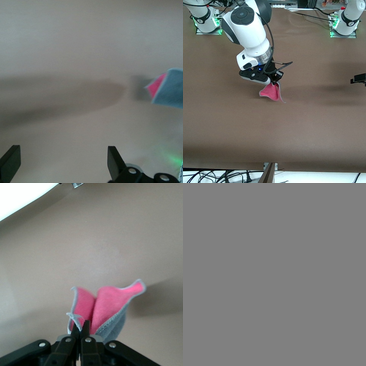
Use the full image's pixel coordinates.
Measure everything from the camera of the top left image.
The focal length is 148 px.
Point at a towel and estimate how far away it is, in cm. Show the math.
Pixel: (173, 89)
Endpoints: (168, 106), (175, 68)
Size in the image = sqrt((175 - 168)^2 + (106 - 68)^2) = 39 px
True size ≈ 11.4 cm
Distance from the camera = focal length * true size / size in the image = 148 * 11.4 / 39 = 43.3 cm
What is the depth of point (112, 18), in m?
0.46
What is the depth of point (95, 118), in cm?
52.9
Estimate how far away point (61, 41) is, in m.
0.41
